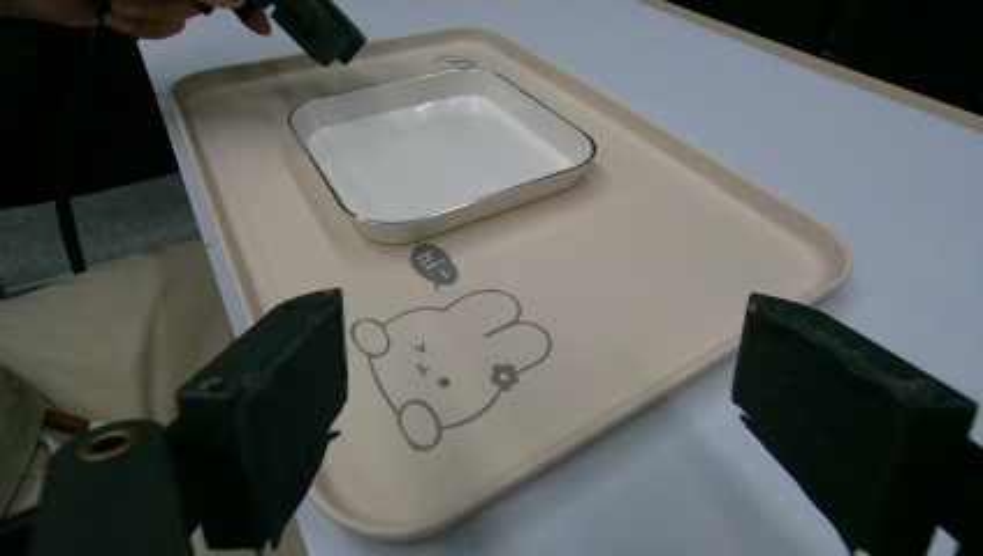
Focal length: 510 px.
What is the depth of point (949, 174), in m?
0.318
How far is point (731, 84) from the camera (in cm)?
40.6
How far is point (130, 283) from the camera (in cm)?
33.5
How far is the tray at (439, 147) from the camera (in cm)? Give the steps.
True size ≈ 15.2 cm
Edge pixels: (327, 182), (547, 109)
Apparent size = √((547 - 327)² + (182 - 109)²) = 232 px
Depth = focal length · true size / apparent size = 510 · 15.2 / 232 = 33.4 cm
